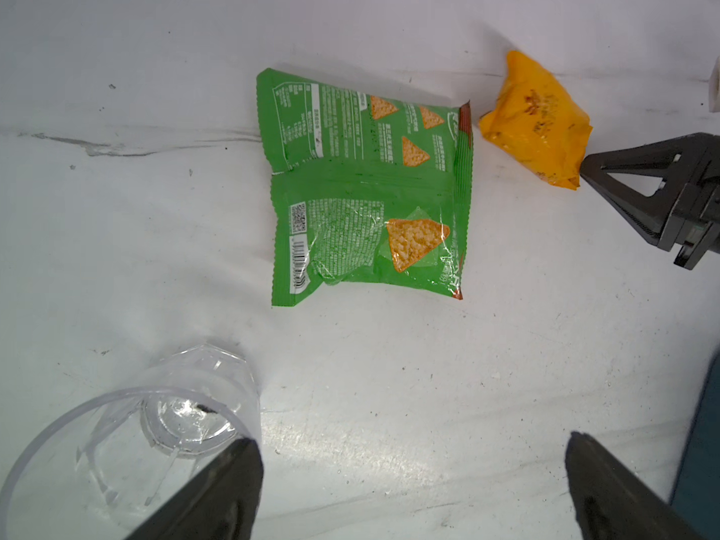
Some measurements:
**Question:** Is my end effector aligned on the large green snack bag at [371, 211] inside 4 centimetres?
**Answer:** yes

**Question:** How far must I push the gripper forward so the fingertips line up with the large green snack bag at [371, 211]?
**Answer:** 12.3 centimetres

